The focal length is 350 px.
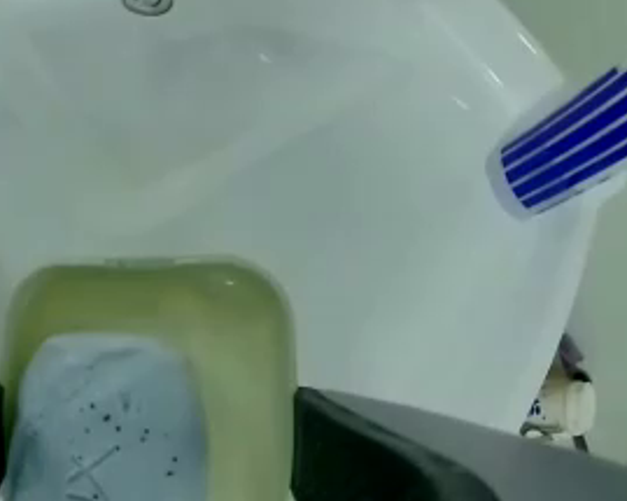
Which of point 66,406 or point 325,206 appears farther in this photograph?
point 325,206

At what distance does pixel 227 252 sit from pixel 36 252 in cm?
8.0

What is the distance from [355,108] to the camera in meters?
0.237

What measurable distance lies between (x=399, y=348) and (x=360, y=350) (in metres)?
0.025

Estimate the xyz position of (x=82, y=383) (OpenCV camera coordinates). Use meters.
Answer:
(-0.050, 0.033, 0.067)

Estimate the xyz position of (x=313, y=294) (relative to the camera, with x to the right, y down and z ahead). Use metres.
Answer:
(0.000, 0.019, 0.163)

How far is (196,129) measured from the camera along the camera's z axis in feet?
1.042

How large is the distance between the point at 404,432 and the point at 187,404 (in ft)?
0.148

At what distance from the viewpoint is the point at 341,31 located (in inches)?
13.38

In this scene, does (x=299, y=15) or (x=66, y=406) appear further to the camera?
(x=299, y=15)

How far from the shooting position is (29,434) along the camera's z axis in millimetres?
59

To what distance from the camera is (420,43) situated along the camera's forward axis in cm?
32.6

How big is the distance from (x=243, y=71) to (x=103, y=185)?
21.1cm

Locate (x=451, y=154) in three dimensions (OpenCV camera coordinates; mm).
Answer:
(105, -67, 274)

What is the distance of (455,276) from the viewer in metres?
0.224

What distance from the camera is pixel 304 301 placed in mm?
159

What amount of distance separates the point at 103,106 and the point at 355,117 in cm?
23.1

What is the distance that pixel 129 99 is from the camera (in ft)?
0.961

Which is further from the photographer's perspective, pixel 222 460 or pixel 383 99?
pixel 383 99

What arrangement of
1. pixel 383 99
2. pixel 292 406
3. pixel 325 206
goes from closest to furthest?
pixel 292 406, pixel 325 206, pixel 383 99

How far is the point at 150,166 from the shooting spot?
11.06 inches

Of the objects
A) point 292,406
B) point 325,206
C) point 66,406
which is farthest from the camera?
point 325,206

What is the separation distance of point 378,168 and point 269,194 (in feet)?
0.274
